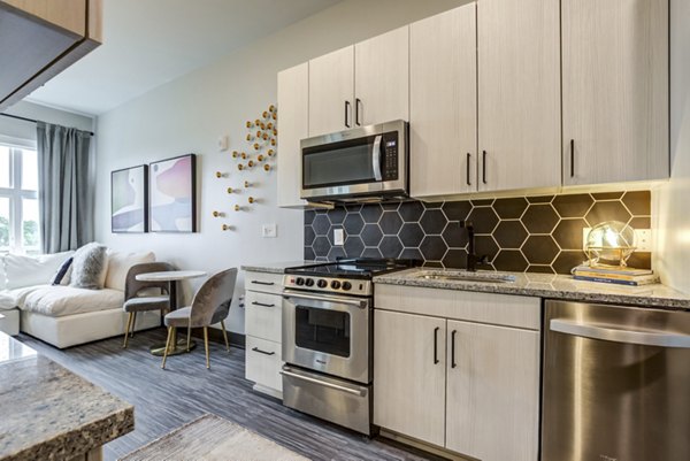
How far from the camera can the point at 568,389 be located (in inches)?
58.6

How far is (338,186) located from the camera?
94.7 inches

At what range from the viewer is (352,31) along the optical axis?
2.85 meters

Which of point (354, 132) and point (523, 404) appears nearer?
point (523, 404)

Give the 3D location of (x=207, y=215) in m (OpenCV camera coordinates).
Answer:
(-1.54, -0.17, 3.94)

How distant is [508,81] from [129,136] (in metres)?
5.04

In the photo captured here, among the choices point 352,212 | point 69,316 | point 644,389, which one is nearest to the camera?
point 644,389

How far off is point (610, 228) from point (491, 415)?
1154 millimetres

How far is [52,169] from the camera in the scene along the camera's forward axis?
502 cm

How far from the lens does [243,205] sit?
3.58 metres

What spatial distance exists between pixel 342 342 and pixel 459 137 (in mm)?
1382

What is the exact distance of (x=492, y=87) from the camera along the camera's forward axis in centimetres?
193

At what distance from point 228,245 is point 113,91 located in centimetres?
290

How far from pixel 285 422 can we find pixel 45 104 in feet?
18.7

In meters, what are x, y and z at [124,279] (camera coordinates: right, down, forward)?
(-2.65, 0.59, 4.22)

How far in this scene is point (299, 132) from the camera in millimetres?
2688

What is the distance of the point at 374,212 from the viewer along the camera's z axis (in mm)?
2725

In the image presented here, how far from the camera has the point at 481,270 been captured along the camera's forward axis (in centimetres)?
227

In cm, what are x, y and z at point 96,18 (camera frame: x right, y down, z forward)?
(-32, -27, 45)

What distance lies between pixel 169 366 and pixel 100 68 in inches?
135

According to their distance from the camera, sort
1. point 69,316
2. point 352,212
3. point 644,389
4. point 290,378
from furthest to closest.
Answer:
point 69,316 → point 352,212 → point 290,378 → point 644,389

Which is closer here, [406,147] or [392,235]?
[406,147]

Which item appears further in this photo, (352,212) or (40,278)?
(40,278)
